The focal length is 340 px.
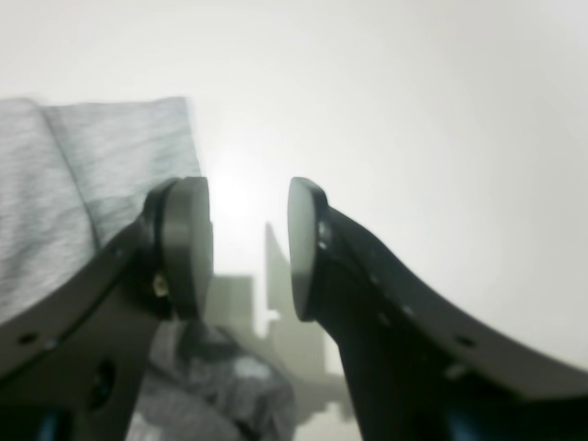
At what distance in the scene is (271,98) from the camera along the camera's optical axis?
0.617 feet

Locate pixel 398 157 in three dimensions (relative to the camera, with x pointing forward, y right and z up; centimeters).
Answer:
(20.0, 6.0, 3.6)

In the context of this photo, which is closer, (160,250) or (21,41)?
(160,250)

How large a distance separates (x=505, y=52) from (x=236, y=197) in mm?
194

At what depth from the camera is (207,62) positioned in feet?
0.600

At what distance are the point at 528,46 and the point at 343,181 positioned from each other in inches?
6.18

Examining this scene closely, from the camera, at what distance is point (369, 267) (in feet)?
0.240

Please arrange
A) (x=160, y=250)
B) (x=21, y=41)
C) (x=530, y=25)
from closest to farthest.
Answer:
(x=160, y=250), (x=21, y=41), (x=530, y=25)

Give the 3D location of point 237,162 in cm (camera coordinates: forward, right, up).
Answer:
(18.0, -3.1, 3.1)

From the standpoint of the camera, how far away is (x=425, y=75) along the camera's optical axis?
210 mm

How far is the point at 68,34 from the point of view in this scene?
170mm

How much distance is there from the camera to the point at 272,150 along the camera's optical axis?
0.185 m

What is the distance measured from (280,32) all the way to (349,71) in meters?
0.046

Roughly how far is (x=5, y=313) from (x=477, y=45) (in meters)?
0.304

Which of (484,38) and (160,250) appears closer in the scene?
(160,250)

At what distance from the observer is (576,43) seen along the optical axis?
0.776 ft

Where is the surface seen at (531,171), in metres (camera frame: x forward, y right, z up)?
(0.218, 0.145, 0.030)

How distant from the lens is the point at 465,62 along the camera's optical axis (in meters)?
0.216

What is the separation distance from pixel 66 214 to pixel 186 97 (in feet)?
0.284

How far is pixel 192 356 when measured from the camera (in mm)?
164

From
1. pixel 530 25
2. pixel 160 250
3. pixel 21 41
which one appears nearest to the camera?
pixel 160 250

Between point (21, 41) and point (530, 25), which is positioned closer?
point (21, 41)

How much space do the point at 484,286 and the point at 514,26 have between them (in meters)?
0.169
